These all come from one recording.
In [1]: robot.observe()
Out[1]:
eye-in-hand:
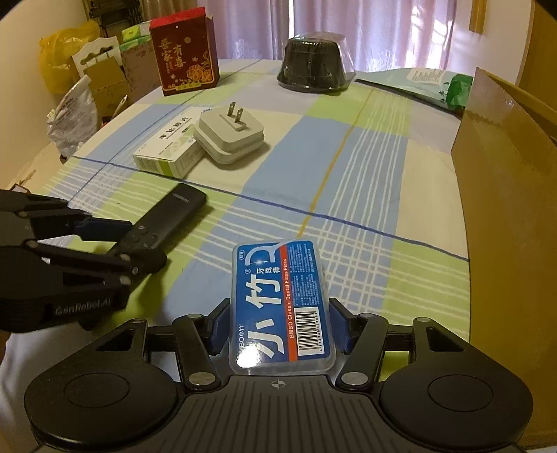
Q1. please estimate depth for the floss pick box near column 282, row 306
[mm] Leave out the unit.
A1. 123

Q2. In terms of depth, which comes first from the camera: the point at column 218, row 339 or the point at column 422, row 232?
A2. point at column 218, row 339

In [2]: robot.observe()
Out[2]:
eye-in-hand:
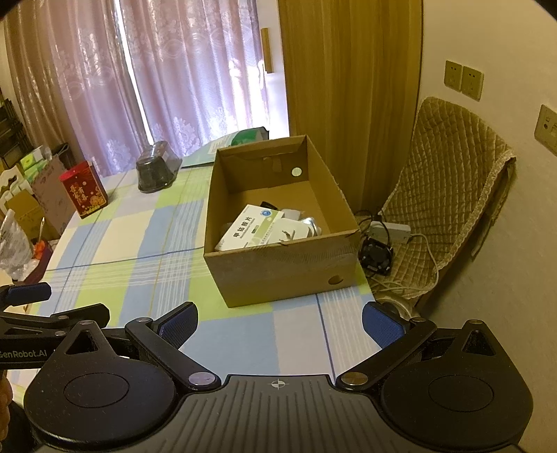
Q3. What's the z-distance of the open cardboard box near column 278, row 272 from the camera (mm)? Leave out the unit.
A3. 365

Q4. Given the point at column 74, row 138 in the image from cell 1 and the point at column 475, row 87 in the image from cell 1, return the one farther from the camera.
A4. point at column 74, row 138 in the image from cell 1

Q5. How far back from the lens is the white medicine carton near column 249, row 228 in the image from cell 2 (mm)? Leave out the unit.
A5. 417

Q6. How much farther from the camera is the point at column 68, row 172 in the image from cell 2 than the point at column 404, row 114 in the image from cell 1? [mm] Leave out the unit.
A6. 223

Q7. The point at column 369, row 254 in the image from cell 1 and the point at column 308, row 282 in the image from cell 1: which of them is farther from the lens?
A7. point at column 369, row 254 in the image from cell 1

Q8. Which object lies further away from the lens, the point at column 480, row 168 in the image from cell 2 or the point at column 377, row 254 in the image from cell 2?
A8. point at column 377, row 254 in the image from cell 2

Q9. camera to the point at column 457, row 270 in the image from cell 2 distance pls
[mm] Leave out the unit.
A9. 749

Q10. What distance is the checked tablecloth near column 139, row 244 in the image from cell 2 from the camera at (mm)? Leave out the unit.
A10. 552

